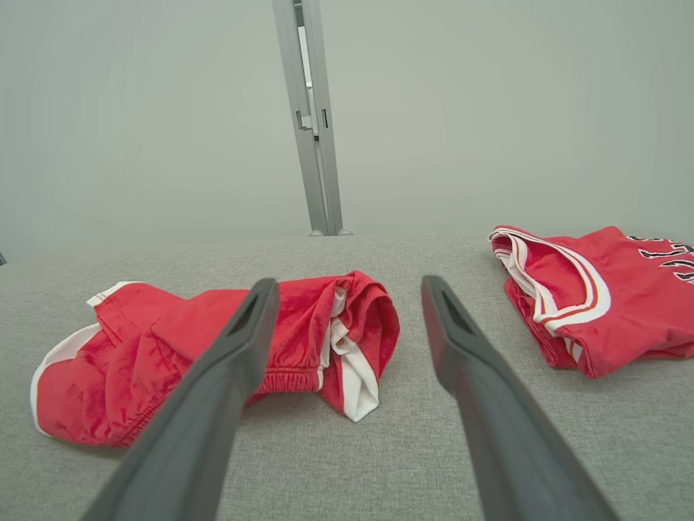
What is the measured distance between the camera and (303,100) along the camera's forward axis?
0.697m

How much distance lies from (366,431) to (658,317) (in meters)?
0.228

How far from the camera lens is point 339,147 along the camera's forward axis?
0.734 meters

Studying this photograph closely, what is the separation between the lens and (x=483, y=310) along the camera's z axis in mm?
329

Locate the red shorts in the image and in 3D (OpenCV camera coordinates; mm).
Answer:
(134, 365), at (-146, 72, 242)

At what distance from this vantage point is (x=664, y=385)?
24.5cm

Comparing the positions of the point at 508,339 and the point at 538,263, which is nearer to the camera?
the point at 508,339

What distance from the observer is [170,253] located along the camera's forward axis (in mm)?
507

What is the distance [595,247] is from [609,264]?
0.027 m

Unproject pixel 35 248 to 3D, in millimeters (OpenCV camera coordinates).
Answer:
(-879, -34, 968)

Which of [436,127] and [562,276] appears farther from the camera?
[436,127]

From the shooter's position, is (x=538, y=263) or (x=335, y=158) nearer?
(x=538, y=263)

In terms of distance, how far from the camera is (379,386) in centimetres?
26.6

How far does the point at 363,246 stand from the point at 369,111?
1.152ft

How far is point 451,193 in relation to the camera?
753 mm

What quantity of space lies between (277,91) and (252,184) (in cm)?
20.6

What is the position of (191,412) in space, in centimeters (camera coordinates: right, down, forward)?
(-2.8, 2.8, 6.5)

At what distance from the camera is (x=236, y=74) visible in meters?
0.687
